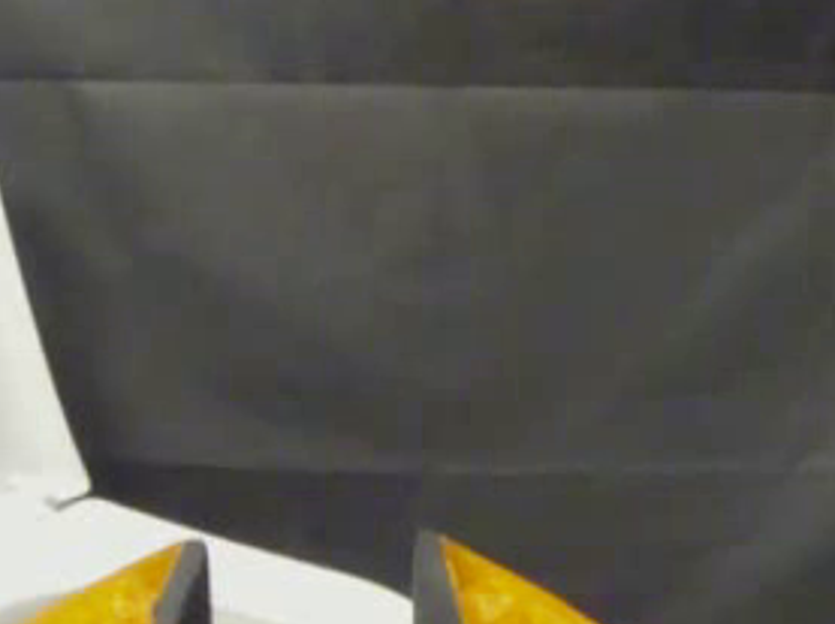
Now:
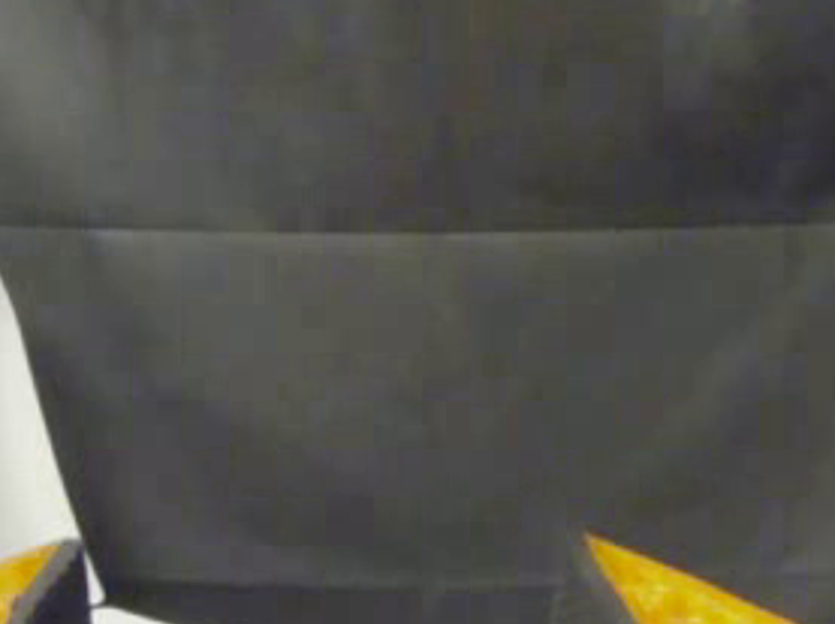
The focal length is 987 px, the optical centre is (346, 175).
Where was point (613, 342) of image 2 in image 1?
[632, 213]
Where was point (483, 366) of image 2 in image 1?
[494, 235]
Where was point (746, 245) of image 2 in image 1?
[775, 116]
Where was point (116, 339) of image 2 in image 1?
[104, 204]
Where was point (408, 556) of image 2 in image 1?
[410, 436]
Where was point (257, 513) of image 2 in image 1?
[253, 389]
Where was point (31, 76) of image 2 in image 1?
out of view
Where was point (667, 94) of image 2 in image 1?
out of view
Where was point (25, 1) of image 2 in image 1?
out of view
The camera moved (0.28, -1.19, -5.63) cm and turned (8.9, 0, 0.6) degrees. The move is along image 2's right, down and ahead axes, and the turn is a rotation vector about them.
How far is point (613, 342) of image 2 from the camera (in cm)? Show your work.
Same point in image 1: (632, 213)
Lens distortion: too large to triangulate
Depth by eye ≈ 82.9 cm
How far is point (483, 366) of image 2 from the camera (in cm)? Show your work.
Same point in image 1: (494, 235)
Lens distortion: too large to triangulate
Depth by eye ≈ 84.2 cm
